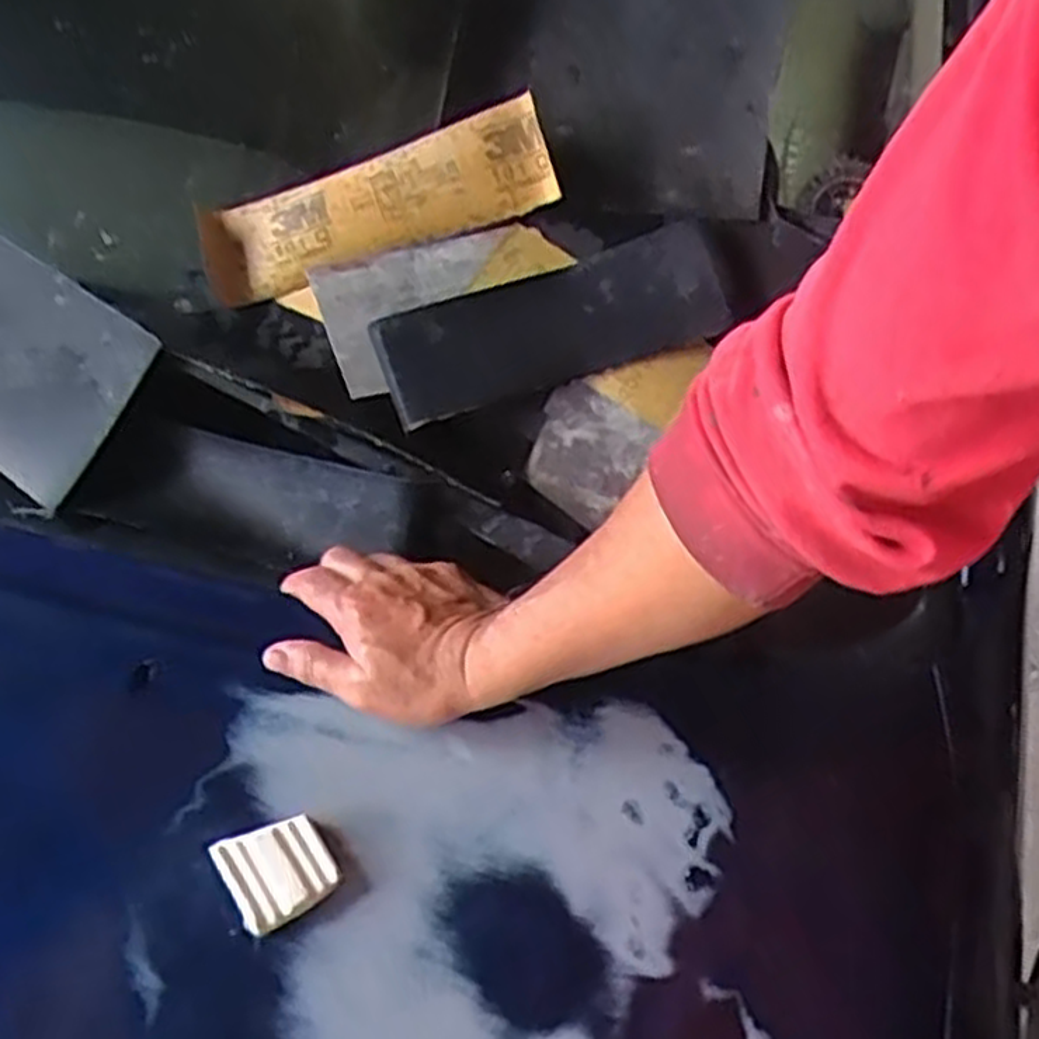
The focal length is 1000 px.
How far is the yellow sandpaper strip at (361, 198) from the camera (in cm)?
69.8
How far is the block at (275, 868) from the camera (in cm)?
51.2
